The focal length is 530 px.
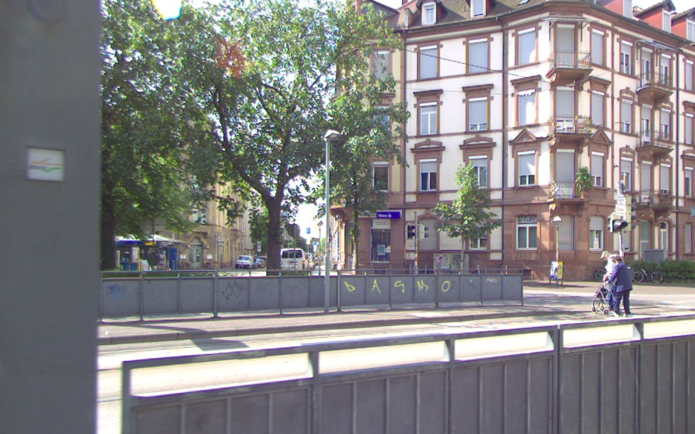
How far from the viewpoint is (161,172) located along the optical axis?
2037 cm

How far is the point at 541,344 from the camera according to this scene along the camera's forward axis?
27.4 ft

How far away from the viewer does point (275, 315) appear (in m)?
10.9

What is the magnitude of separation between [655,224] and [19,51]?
38.4 m

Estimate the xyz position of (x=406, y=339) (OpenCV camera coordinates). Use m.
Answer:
(1.02, 2.02, 8.88)

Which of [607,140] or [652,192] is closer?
[607,140]

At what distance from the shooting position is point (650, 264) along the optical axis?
29262mm

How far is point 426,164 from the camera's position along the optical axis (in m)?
34.9

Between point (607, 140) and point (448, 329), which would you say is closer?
point (448, 329)

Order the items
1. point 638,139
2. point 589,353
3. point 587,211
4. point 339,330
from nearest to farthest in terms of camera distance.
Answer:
point 589,353 → point 339,330 → point 587,211 → point 638,139

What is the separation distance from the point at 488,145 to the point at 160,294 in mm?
25835

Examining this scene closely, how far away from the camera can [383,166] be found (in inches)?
1610

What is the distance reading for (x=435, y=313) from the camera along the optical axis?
1163 centimetres

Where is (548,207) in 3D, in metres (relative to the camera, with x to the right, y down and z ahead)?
(11.92, -0.54, 30.21)

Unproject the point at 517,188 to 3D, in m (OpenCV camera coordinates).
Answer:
(10.44, -1.70, 31.58)

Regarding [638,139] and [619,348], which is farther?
[638,139]

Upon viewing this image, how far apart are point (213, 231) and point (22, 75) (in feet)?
228

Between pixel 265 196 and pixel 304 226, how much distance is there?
16.2m

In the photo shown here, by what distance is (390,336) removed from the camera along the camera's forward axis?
9259mm

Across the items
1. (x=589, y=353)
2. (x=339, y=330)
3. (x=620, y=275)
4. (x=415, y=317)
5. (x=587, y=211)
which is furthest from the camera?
(x=587, y=211)

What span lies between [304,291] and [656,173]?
30.8m

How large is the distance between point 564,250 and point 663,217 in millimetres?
9909

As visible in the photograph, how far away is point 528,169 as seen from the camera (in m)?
31.3
